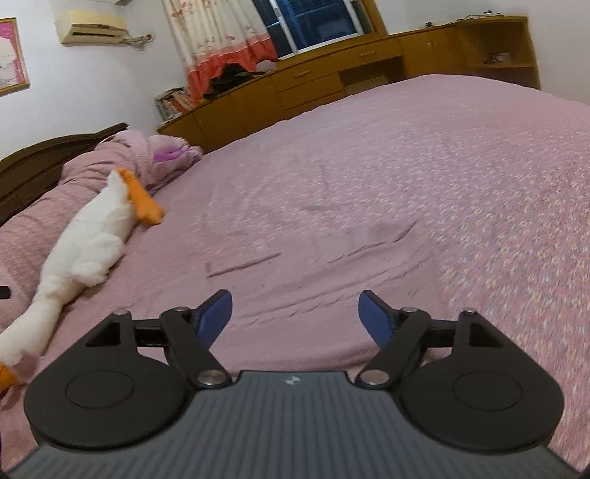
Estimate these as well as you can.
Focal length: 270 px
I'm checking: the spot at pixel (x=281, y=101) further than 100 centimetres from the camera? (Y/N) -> Y
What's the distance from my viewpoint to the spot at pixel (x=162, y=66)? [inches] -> approx. 97.3 inches
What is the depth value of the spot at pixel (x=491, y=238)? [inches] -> approx. 9.9 inches
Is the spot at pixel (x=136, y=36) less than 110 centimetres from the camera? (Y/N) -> N
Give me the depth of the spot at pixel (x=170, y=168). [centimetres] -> approx. 139.5 centimetres
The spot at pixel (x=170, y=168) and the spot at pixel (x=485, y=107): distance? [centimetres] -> approx. 147.0 centimetres
